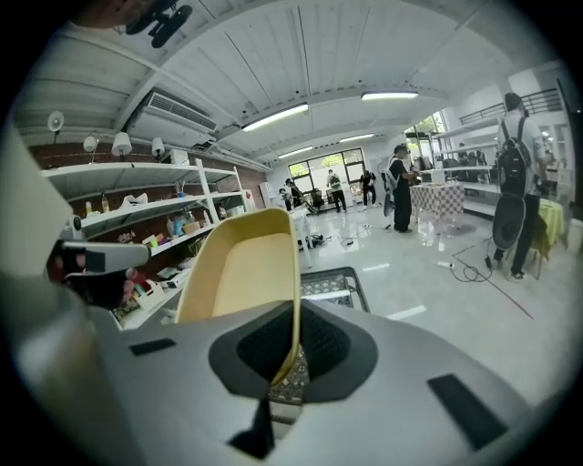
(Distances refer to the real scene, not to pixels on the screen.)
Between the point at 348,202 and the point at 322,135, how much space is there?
3.00 m

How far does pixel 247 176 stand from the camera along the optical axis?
14.668 feet

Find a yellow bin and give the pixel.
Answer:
[239, 277]

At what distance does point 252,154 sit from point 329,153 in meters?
3.02

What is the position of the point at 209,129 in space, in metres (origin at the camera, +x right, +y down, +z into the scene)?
(-1.485, -1.738, 1.775)

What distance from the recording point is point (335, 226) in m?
3.68

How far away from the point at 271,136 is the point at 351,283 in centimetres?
425.2

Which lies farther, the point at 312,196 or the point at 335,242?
the point at 312,196

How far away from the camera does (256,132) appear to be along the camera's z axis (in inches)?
118.19

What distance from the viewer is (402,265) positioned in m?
1.42

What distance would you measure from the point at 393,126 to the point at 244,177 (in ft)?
17.78

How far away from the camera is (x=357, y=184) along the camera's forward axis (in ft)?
17.87

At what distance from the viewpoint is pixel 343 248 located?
7.650ft

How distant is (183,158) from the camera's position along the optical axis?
141.0 centimetres

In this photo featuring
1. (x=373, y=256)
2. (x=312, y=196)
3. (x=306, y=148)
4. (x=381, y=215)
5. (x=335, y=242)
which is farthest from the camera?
(x=312, y=196)

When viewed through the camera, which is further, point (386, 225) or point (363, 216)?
point (363, 216)

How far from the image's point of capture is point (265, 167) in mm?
5066

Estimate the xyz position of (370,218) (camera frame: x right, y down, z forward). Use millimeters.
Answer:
(1989, -355, 3449)
